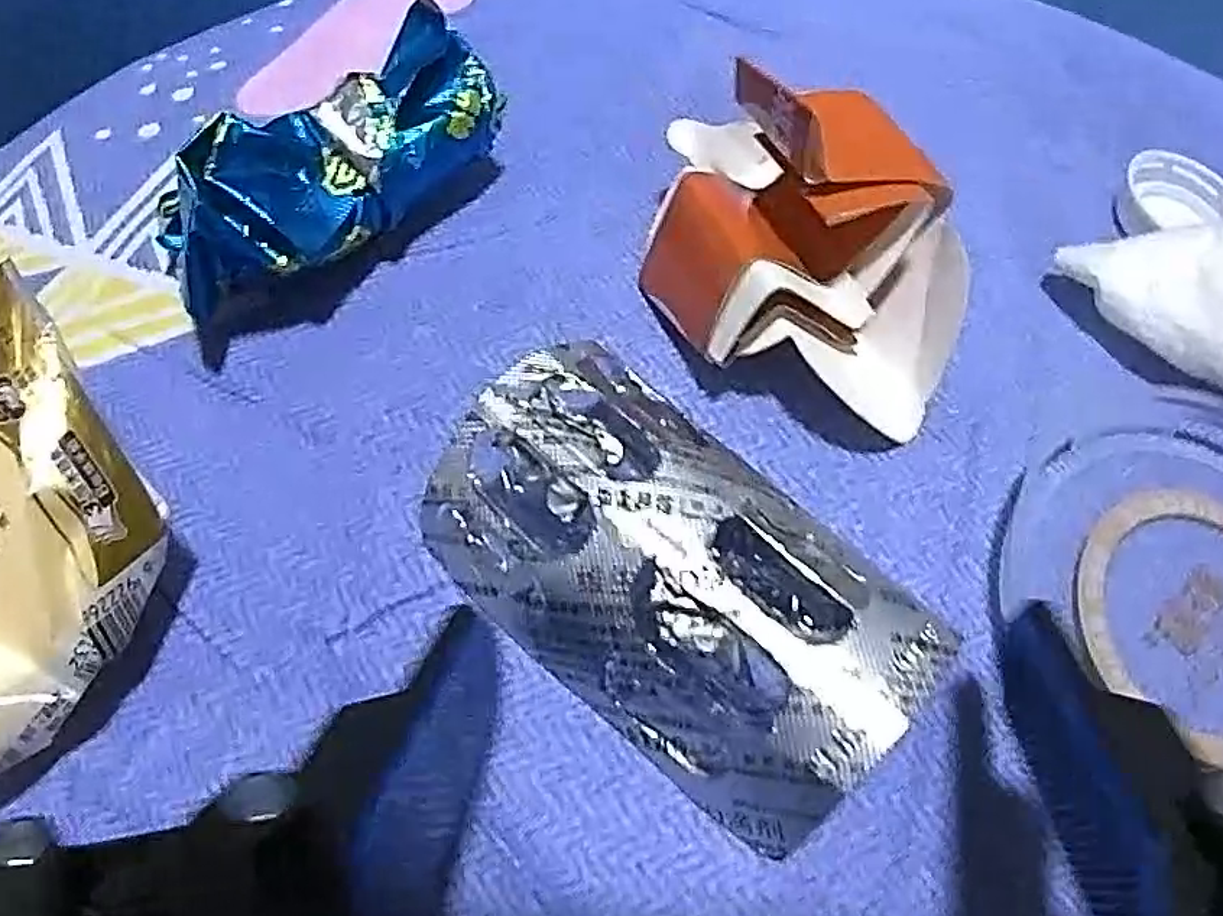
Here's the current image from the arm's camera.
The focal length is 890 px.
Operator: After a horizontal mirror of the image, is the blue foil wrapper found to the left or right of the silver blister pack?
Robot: Right.
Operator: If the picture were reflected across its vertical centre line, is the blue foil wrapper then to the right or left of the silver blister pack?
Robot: Right.
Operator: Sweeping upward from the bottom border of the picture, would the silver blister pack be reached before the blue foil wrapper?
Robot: Yes.
